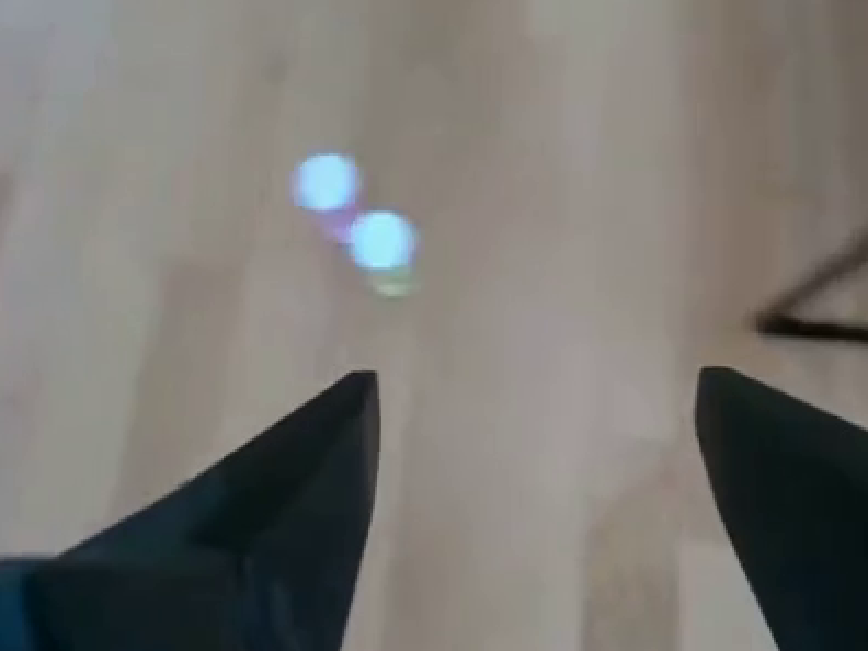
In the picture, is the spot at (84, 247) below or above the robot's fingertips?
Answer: above
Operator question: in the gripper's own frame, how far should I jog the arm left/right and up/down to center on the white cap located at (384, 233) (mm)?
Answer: left by 50 millimeters and down by 39 millimeters
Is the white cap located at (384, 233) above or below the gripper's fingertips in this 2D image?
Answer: above
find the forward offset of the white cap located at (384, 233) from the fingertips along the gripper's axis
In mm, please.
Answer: 217 millimeters
